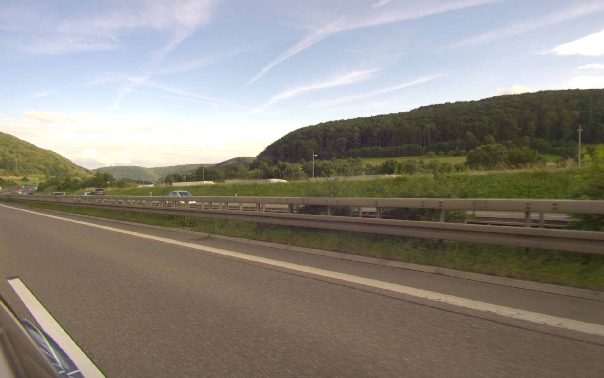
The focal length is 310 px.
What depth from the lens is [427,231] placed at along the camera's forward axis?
5.83 m

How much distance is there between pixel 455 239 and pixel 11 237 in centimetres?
1367

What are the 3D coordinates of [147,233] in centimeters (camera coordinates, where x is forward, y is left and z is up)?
(1137, 542, -160)

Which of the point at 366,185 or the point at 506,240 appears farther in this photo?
the point at 366,185

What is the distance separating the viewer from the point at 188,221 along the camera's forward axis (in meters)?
12.4

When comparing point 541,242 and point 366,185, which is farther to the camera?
point 366,185

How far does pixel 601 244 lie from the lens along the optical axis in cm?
433

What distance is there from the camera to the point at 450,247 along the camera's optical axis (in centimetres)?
604

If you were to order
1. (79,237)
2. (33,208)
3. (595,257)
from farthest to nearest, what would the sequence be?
1. (33,208)
2. (79,237)
3. (595,257)

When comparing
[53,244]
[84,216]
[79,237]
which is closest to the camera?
[53,244]

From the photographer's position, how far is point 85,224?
1515 cm

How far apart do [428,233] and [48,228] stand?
1503cm

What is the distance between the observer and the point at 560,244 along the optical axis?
4.59 metres

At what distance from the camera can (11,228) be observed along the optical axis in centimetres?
1380

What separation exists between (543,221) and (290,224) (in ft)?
17.5

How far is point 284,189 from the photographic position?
126 feet

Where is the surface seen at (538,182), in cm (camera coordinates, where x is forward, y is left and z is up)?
(2221, -1708, 39)

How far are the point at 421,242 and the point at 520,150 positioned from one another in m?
70.0

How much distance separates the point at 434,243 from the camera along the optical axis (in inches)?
255

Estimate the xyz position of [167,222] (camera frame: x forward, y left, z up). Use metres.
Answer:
(12.80, 5.30, -1.39)

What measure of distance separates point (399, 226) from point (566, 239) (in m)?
2.53

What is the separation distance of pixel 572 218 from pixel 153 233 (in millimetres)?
11703

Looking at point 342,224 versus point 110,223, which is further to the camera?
point 110,223
